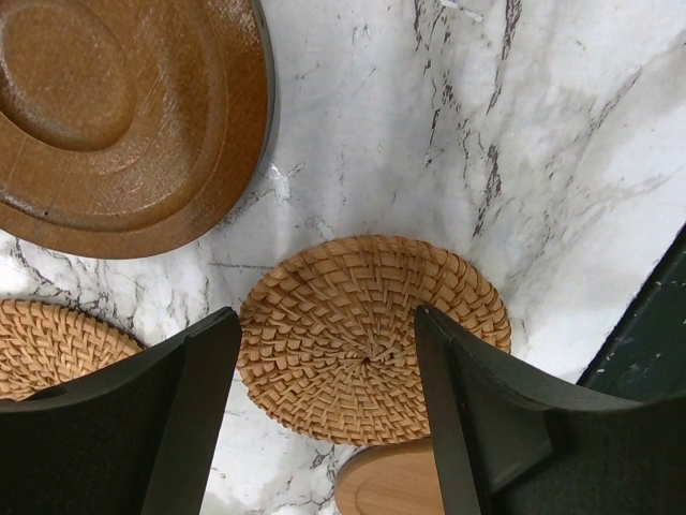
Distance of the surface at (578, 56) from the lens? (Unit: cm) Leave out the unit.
11.0
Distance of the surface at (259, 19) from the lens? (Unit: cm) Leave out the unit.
10.1
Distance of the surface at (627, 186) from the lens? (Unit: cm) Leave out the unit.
12.9
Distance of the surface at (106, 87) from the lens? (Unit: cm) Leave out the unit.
11.1
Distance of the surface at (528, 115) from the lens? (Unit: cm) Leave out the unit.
11.8
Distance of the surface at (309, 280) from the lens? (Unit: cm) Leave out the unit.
14.4
